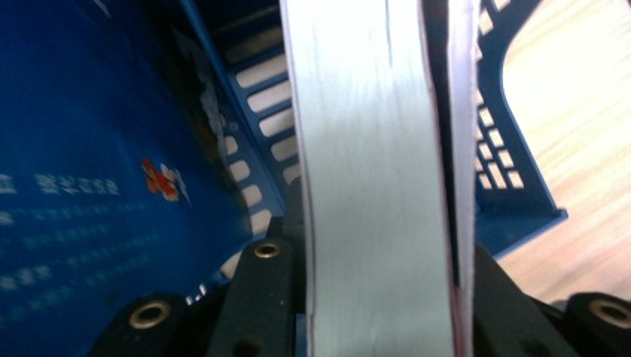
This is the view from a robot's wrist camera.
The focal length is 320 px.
Query: What's the range from the camera to the blue-covered book at column 82, row 179 (mm)? Return JSON.
Result: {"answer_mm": 90}
Query: Depth reading at the upright book at column 372, row 171 (mm)? Return JSON.
Result: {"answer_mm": 65}
Query: In this picture, how far from the camera is pixel column 557, row 246 (mm)? Return JSON.
Result: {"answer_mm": 317}
Query: Depth-wise, pixel column 225, row 214 or pixel column 98, row 100: which comes first? Return JSON.
Result: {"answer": "pixel column 98, row 100"}
Query: Tell which is farther away: pixel column 512, row 277 or pixel column 11, row 115. Return JSON.
Result: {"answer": "pixel column 512, row 277"}
Query: Distance, the blue-covered book at column 82, row 179 to the upright book at column 372, row 171 (mm)? Return JSON.
Result: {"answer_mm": 81}
